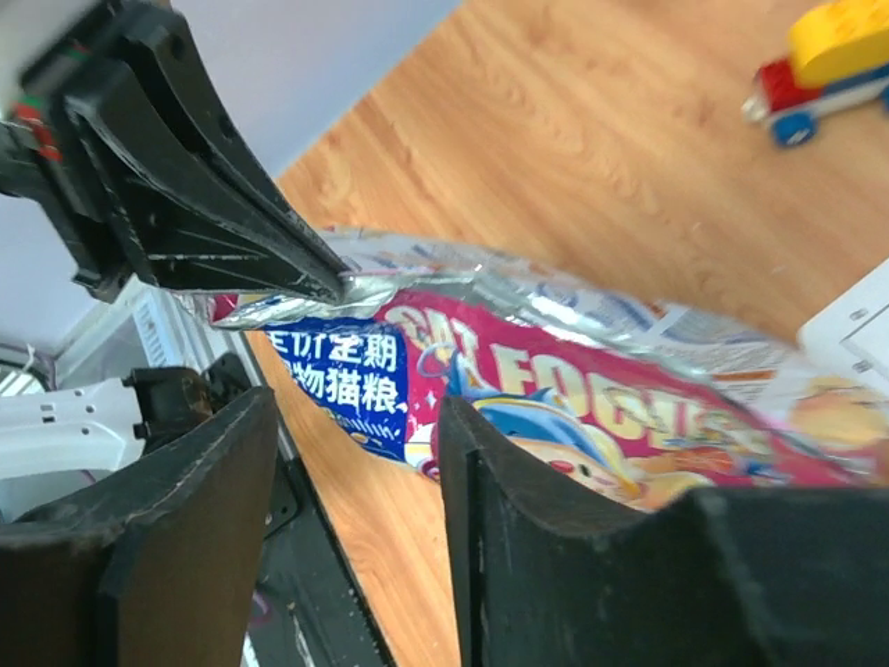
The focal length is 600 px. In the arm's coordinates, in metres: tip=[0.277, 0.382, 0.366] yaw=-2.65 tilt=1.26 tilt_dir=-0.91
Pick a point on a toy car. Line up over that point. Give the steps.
Toy car: pixel (868, 45)
Spot straight below the gripper: (595, 494)
Offset right in the image ≈ 0.207 m
Offset up in the image ≈ 0.253 m
Image right, in the arm's axes = (cos(yaw), sin(yaw)) = (cos(-2.65), sin(-2.65)) = (-0.882, -0.472)
Image up, in the arm's axes = (-sin(yaw), cos(yaw)) = (0.472, -0.882)
Move = offset right * image right + offset up * image up = 0.207 * (-0.882, -0.472) + 0.253 * (0.472, -0.882) = (-0.063, -0.321) m
Target = tip + move = (0.277, 0.382) + (-0.063, -0.321) = (0.214, 0.061) m
Length of the move = sqrt((-0.063)^2 + (-0.321)^2) = 0.327 m
Lined up before moving (within 0.02 m)? 0.327 >= 0.02, so no
